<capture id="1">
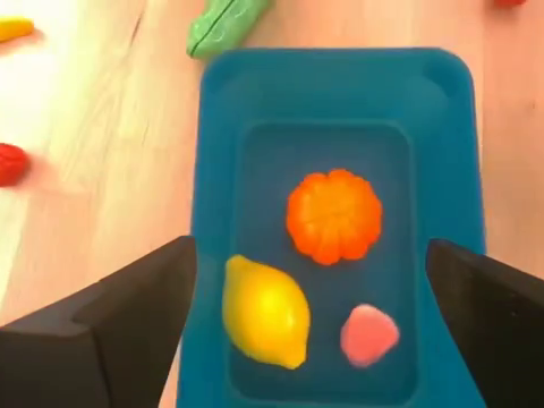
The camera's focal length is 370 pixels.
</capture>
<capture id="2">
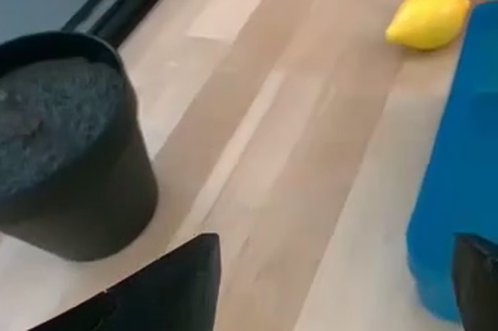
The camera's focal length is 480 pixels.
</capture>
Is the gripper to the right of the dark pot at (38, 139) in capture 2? Yep
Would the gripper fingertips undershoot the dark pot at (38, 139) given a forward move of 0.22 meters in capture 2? Nope
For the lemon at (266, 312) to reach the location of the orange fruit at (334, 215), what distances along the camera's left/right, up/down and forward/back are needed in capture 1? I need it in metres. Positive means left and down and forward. (-0.034, -0.046, +0.012)
